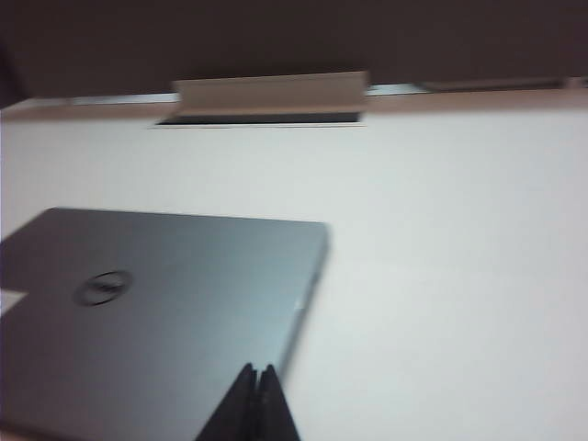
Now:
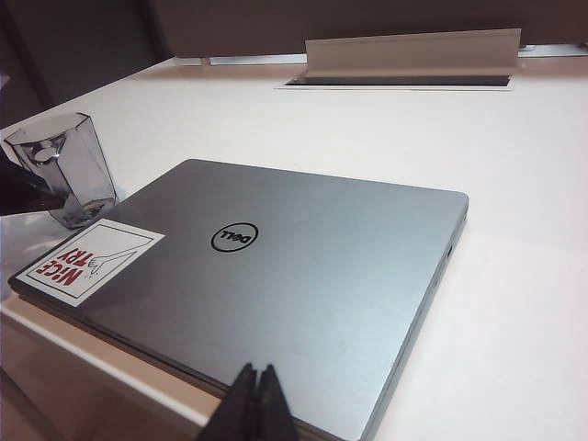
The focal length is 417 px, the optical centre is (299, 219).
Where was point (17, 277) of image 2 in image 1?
out of view
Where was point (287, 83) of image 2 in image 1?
[158, 122]
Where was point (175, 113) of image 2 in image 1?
[34, 158]
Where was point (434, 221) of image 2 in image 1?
[298, 250]
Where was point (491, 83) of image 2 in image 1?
[346, 119]
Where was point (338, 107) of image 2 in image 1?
[211, 145]
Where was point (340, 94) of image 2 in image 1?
[212, 132]
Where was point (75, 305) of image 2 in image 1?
out of view
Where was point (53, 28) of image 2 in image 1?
out of view
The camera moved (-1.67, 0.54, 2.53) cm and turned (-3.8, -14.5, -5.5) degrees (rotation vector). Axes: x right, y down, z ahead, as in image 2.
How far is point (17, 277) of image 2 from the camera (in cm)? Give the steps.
Same point in image 1: out of view, so can't triangulate
Estimated depth: about 34.7 cm
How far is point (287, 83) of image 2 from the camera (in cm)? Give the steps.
Same point in image 1: (158, 122)
Lens distortion: small
Without the rotation = (158, 122) rotated by (3.8, 14.5, 5.5) degrees = (278, 90)
Parallax in x = 278 - 287 = -9 px, too small to triangulate
Estimated depth: about 78.5 cm
